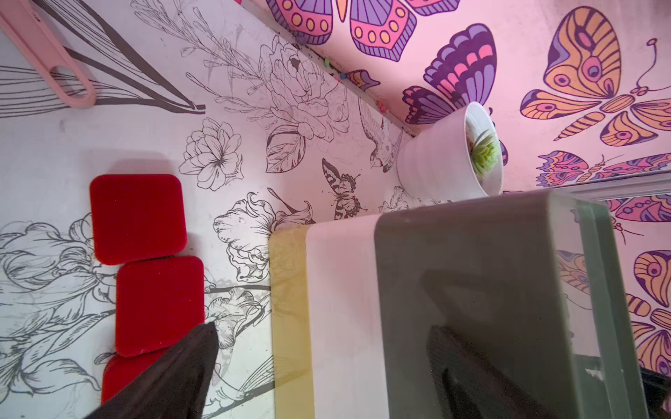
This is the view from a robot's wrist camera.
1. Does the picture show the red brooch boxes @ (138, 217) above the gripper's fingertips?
Yes.
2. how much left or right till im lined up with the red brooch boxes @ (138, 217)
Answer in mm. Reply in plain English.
The lateral move that lines the hand up with the red brooch boxes @ (138, 217) is 133 mm to the left.
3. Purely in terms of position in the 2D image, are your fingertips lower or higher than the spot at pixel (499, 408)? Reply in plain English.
In the 2D image, the fingertips appear higher than the spot at pixel (499, 408).
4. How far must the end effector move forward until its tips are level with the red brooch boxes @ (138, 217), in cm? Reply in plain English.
Along the tool axis, the red brooch boxes @ (138, 217) sits beyond the tool tip by 8.4 cm.
